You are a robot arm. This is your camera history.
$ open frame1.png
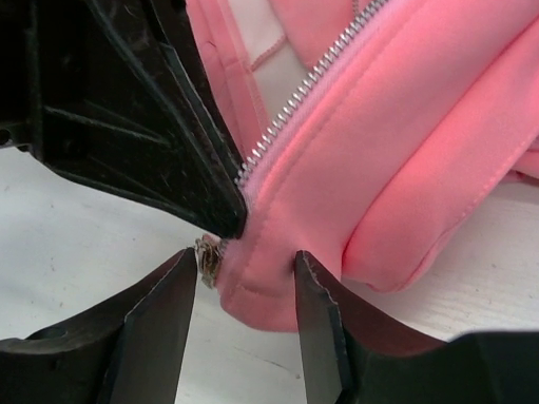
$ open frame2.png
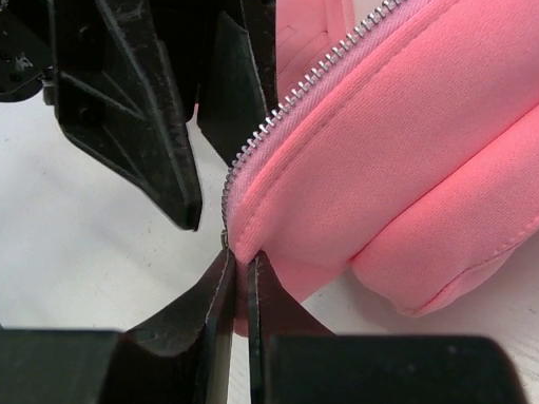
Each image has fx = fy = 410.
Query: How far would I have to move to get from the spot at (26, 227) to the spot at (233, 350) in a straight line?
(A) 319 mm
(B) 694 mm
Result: (A) 319 mm
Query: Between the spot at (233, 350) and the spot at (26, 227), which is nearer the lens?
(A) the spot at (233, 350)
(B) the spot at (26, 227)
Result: (A) the spot at (233, 350)
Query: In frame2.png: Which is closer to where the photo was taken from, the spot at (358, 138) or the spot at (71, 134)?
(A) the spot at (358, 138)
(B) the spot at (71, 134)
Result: (A) the spot at (358, 138)
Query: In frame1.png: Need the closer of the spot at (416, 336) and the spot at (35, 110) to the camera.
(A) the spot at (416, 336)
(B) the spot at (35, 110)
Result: (A) the spot at (416, 336)
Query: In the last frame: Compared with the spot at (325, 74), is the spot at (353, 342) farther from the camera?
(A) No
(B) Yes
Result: (A) No
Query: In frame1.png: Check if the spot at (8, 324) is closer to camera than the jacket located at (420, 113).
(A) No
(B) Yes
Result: (A) No
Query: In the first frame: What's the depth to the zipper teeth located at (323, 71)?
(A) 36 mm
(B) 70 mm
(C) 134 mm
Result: (C) 134 mm
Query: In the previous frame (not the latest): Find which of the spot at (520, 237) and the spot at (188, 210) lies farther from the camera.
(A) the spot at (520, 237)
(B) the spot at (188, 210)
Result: (A) the spot at (520, 237)
